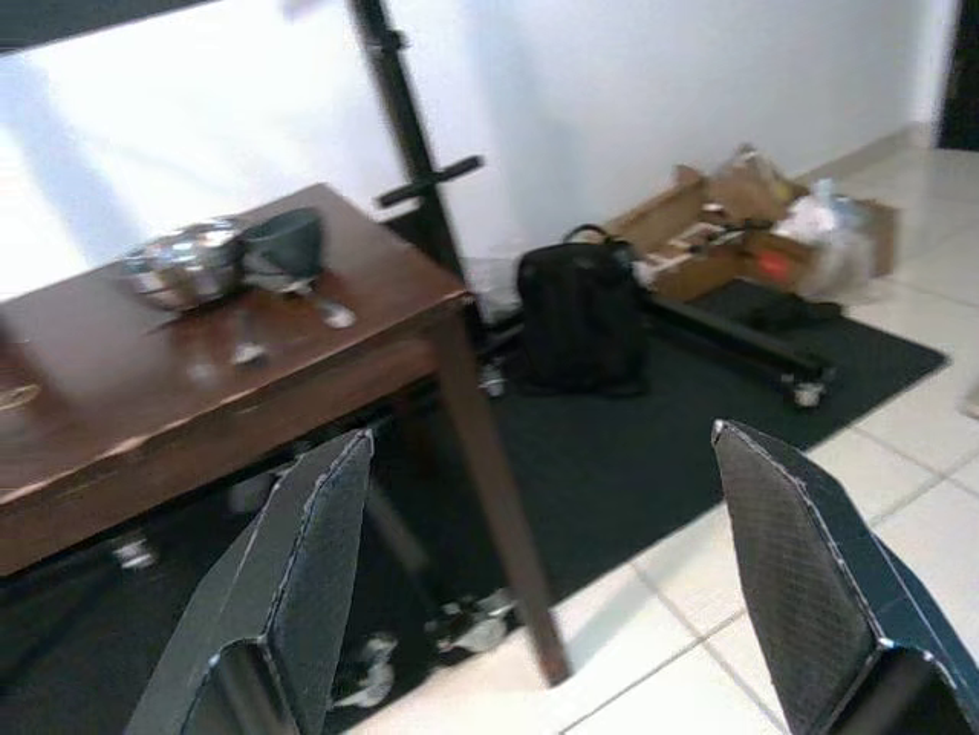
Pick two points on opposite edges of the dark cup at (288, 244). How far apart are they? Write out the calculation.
True size ≈ 8.3 cm
Opposite edges: (244, 250), (322, 241)
Apparent size = sqrt((322 - 244)^2 + (250 - 241)^2) = 79 px
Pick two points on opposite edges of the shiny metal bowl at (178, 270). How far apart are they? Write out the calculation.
True size ≈ 12.1 cm
Opposite edges: (133, 288), (240, 247)
Apparent size = sqrt((240 - 133)^2 + (288 - 247)^2) = 115 px
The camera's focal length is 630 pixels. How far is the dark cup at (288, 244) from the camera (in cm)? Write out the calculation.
Distance from the camera = focal length * true size / apparent size = 630 * 8.3 / 79 = 66.2 cm
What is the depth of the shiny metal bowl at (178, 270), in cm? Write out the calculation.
Distance from the camera = focal length * true size / apparent size = 630 * 12.1 / 115 = 66.3 cm
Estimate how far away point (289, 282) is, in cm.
68.4
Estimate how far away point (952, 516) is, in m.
0.942
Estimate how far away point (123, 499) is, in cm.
51.0
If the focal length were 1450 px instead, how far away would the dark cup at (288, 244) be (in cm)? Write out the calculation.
Distance from the camera = focal length * true size / apparent size = 1450 * 8.3 / 79 = 152.3 cm
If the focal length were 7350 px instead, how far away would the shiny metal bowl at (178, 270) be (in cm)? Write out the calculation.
Distance from the camera = focal length * true size / apparent size = 7350 * 12.1 / 115 = 773.3 cm
